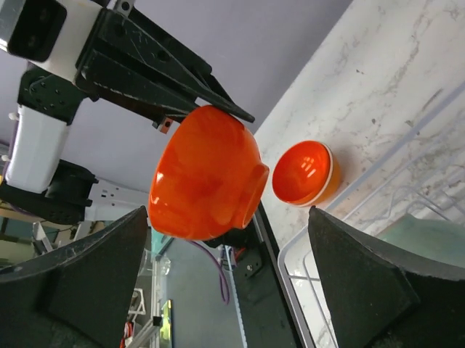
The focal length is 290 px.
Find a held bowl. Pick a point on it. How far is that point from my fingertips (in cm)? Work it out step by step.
Where the fingertips would meet: pixel (227, 214), depth ≈ 14.9 cm
Held bowl: pixel (207, 174), depth ≈ 18.4 cm
Forward = object depth − fingertip depth = 18.4 − 14.9 = 3.5 cm
Right of the fingertips ≈ -1.3 cm
Down from the fingertips ≈ -2.1 cm
Distance = √(forward² + right² + down²) = √(3.5² + (-1.3)² + (-2.1)²) = 4.3 cm
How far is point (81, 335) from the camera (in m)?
0.08
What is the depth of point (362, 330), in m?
0.09
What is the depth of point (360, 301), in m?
0.09
